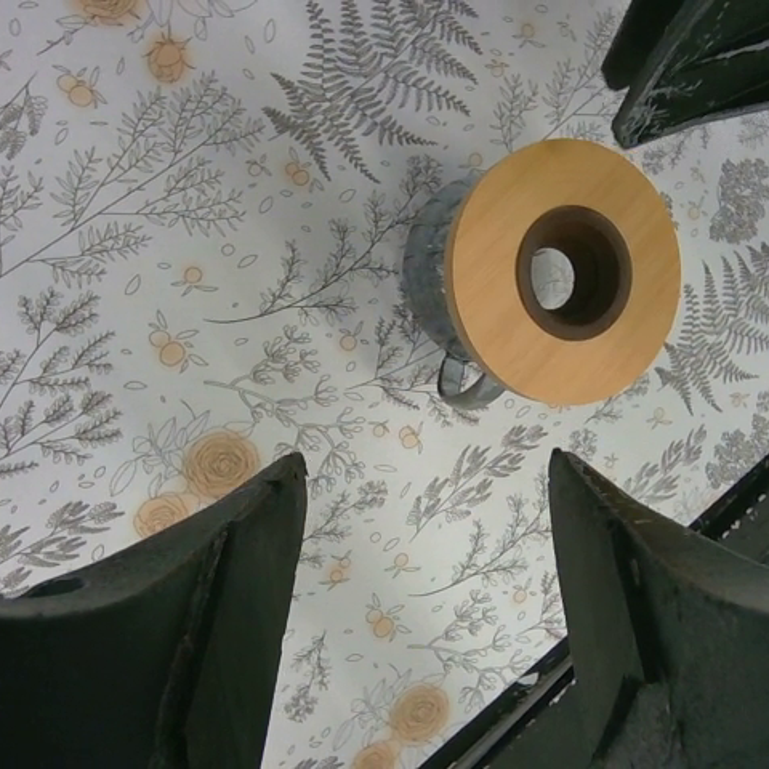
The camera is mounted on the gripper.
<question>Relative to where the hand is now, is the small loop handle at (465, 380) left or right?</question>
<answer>Should be right.</answer>
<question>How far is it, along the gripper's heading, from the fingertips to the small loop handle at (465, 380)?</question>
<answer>Around 172 millimeters to go.</answer>
